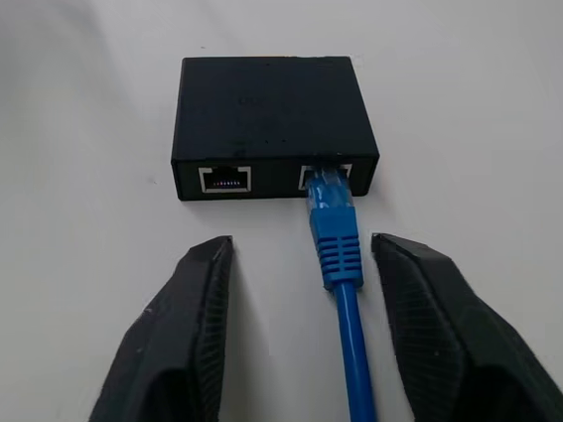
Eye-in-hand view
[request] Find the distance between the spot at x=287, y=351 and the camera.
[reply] 9.5cm
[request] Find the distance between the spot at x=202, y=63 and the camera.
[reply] 12.8cm
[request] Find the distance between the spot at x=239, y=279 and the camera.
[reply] 10.5cm
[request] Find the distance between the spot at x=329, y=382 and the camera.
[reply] 9.1cm
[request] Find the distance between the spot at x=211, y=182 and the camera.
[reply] 11.2cm
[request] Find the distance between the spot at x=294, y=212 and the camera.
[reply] 11.9cm
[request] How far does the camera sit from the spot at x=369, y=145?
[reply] 11.2cm
